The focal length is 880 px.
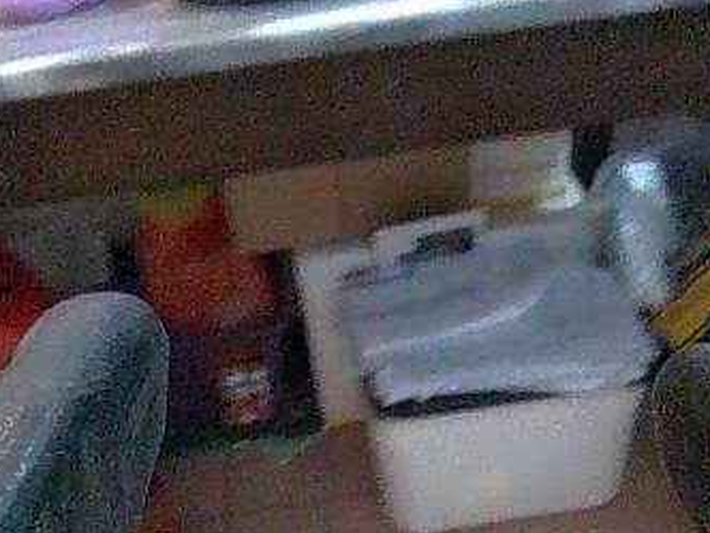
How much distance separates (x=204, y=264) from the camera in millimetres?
1106

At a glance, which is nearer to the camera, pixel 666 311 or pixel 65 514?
pixel 65 514

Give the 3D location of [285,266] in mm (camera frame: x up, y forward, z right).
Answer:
(-1, 1120, -90)

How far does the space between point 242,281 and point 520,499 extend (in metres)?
0.446

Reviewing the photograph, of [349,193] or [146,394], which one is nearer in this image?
[146,394]

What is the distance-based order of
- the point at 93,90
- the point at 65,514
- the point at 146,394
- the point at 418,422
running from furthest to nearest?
1. the point at 418,422
2. the point at 93,90
3. the point at 146,394
4. the point at 65,514

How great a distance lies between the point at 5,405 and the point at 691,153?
1167mm

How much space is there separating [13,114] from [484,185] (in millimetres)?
698

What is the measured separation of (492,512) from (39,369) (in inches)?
41.09

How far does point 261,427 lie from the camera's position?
1234 mm

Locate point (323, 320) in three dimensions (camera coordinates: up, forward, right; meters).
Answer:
(-0.069, 1.100, -0.040)

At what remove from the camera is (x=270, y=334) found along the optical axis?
116.3 centimetres

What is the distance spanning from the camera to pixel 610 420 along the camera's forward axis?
0.981 metres

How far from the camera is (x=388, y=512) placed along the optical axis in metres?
1.082

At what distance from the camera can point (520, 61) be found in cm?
48.5

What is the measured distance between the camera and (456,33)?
1.539 ft

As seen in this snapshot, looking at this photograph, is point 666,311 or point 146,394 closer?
point 146,394

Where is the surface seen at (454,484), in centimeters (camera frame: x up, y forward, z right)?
(-26.1, 102.4, 11.8)

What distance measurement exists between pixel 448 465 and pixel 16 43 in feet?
2.251

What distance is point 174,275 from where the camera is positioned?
3.642ft

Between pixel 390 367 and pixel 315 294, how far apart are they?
0.185 m

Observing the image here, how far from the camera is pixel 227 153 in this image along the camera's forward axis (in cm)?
50.5

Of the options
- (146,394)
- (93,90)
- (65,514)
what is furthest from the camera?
(93,90)
